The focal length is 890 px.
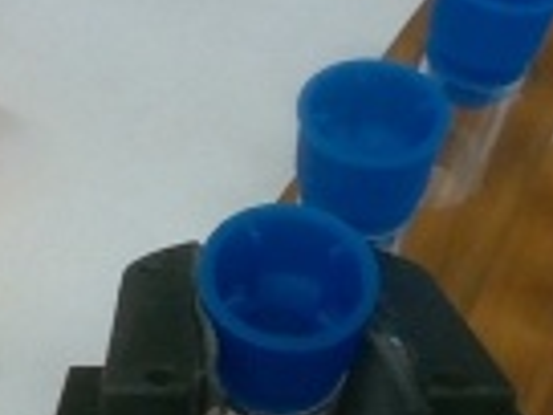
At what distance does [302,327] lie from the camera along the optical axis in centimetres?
8.7

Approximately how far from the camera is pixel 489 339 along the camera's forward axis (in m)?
0.215

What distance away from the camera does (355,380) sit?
8.6 centimetres

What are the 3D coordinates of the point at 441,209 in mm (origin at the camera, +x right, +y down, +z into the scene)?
(26, 1, 145)

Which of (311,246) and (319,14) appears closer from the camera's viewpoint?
(311,246)

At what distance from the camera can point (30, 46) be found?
319mm

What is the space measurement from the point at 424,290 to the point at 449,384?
17 mm

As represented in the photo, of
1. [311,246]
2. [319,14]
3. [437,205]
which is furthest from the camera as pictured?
[319,14]

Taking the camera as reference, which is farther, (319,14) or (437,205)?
(319,14)

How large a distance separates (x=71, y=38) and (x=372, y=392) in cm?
26.7

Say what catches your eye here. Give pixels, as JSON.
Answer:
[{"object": "wooden rack", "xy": [542, 205]}]

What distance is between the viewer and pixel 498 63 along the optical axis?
4.83 inches

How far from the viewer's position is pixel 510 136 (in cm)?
15.8

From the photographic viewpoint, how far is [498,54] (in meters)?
0.121

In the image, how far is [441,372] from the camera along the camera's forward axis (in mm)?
76

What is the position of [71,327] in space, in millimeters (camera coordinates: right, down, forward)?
(-55, 32, 231)

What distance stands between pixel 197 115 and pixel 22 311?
0.308 ft
